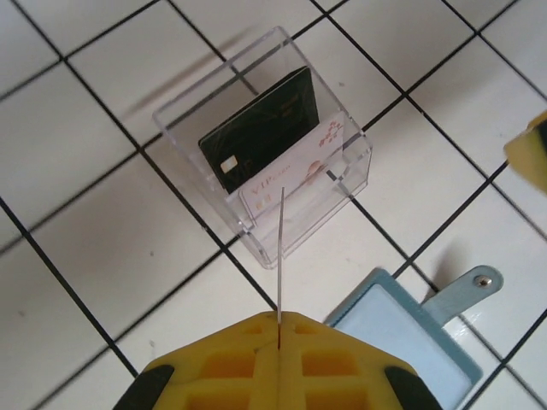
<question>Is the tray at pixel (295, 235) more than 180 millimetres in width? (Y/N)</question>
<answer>N</answer>
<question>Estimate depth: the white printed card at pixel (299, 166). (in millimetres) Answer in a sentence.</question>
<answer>The white printed card at pixel (299, 166) appears at a camera distance of 228 millimetres.</answer>
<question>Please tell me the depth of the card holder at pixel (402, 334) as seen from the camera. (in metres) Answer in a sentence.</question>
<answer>In this image, the depth of the card holder at pixel (402, 334) is roughly 0.243 metres.</answer>
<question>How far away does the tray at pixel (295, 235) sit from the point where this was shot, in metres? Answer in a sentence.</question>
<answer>In camera coordinates, the tray at pixel (295, 235) has a depth of 0.253 metres.</answer>
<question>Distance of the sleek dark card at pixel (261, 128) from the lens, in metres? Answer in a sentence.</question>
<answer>The sleek dark card at pixel (261, 128) is at a depth of 0.220 metres.</answer>
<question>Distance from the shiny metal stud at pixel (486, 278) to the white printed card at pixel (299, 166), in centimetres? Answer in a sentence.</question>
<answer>A string stretched from the white printed card at pixel (299, 166) to the shiny metal stud at pixel (486, 278) would measure 15.0 centimetres.</answer>
